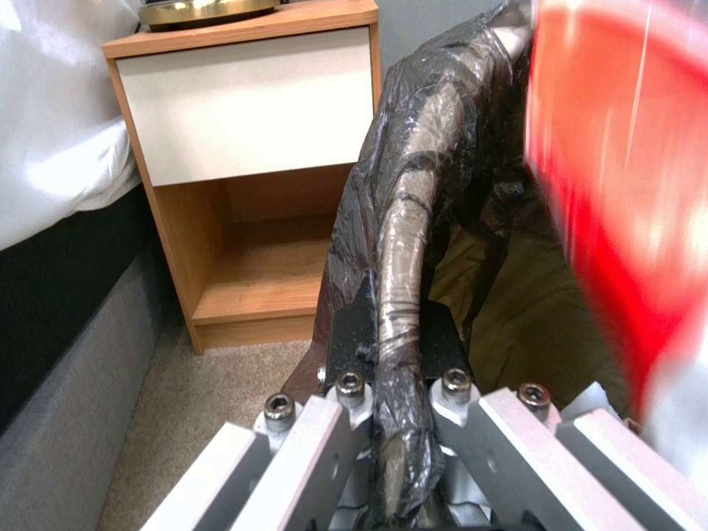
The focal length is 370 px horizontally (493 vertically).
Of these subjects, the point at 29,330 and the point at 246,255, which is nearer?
the point at 29,330

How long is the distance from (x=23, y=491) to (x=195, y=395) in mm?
283

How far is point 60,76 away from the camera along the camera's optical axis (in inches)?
18.80

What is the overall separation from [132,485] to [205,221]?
390 millimetres

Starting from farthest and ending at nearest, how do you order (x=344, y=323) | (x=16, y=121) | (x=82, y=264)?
(x=82, y=264), (x=16, y=121), (x=344, y=323)

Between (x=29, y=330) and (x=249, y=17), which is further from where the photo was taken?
(x=249, y=17)

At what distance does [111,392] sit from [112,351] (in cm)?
4.8

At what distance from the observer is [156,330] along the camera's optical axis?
2.458 ft

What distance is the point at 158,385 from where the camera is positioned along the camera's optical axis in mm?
685

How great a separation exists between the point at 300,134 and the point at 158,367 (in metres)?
0.446

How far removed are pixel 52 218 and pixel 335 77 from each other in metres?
0.383

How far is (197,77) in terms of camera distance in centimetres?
53.7

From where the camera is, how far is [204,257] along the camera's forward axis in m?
0.766

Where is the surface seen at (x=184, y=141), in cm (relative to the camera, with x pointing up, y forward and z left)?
(14.5, 57.2, 26.3)

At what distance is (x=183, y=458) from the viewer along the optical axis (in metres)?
0.582

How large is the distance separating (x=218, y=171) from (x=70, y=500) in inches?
15.23

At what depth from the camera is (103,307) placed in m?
0.563

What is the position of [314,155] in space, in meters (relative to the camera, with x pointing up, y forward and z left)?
(0.130, 0.584, 0.062)

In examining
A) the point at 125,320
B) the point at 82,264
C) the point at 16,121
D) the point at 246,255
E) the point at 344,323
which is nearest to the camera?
the point at 344,323

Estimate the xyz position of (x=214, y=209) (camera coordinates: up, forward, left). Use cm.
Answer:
(9.4, 82.5, 31.3)

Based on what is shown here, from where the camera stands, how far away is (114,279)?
58.5cm

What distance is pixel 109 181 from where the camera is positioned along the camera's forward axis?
0.527 meters
